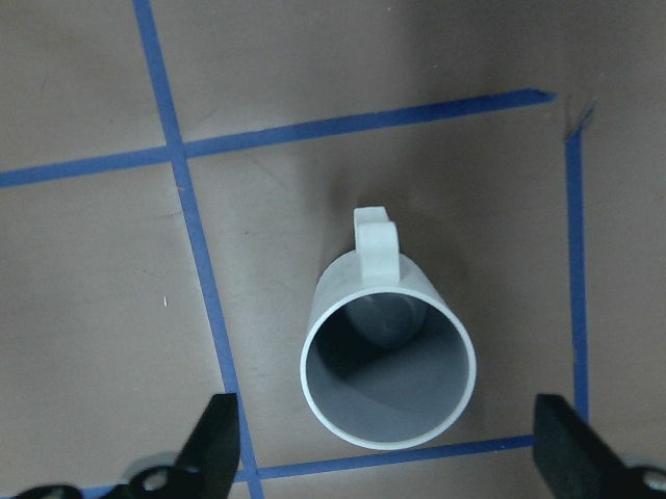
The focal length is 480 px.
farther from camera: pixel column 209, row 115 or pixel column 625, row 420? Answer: It's pixel column 625, row 420.
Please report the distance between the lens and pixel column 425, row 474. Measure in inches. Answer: Its depth is about 13.8 inches.
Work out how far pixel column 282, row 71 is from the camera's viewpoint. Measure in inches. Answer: It's roughly 10.9 inches from the lens.
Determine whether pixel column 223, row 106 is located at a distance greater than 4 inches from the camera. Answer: yes
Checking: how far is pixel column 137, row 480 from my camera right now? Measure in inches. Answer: Roughly 4.0 inches from the viewpoint.
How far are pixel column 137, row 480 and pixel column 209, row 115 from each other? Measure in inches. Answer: Somewhere around 8.8 inches.
